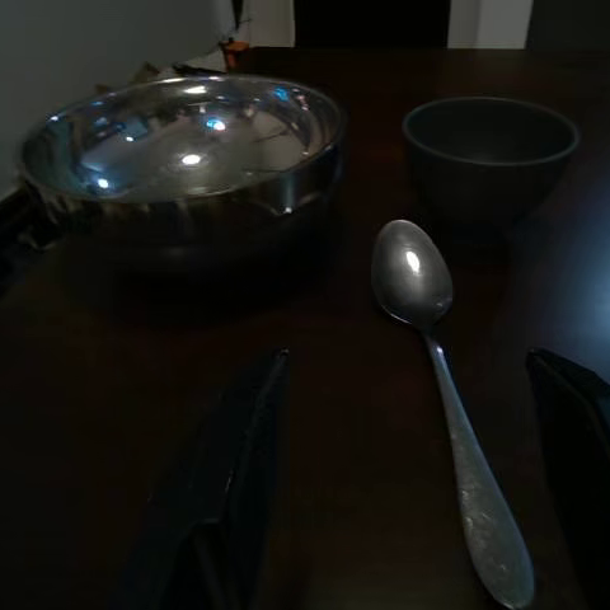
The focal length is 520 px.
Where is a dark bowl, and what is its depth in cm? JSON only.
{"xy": [461, 178], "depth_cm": 25.2}
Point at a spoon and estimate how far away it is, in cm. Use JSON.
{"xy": [411, 280], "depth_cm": 24.4}
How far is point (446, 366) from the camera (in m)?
0.22
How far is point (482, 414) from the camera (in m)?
0.20
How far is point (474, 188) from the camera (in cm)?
25.5
